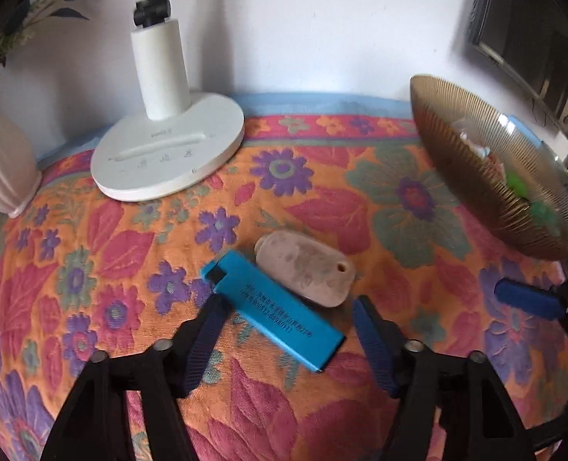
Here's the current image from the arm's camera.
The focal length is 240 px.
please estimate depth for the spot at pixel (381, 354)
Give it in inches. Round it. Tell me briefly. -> The distance from the camera to the spot at pixel (381, 354) is 3 inches.
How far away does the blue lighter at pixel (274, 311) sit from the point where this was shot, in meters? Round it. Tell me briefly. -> The range from the camera to the blue lighter at pixel (274, 311) is 0.11 meters.
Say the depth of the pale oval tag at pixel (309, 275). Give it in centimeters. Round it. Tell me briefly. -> Along the camera's viewing axis, the pale oval tag at pixel (309, 275) is 12 centimeters out.
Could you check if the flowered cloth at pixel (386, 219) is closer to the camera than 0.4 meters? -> yes
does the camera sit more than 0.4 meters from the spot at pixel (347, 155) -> no
